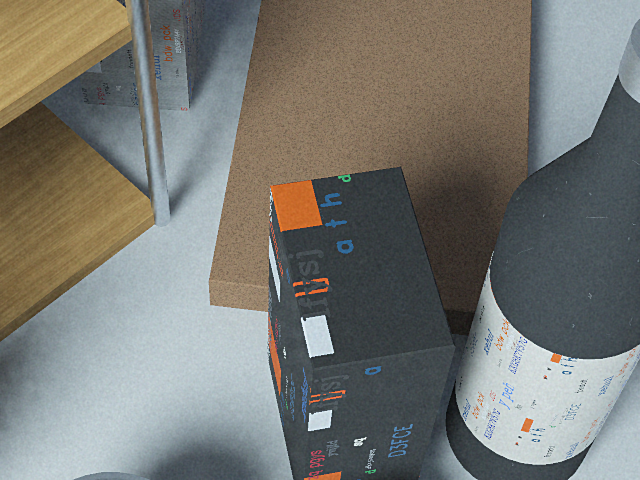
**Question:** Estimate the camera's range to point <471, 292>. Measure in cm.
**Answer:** 67.6

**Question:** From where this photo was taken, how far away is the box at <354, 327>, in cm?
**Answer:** 50.7

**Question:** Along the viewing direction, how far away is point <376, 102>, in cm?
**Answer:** 74.5

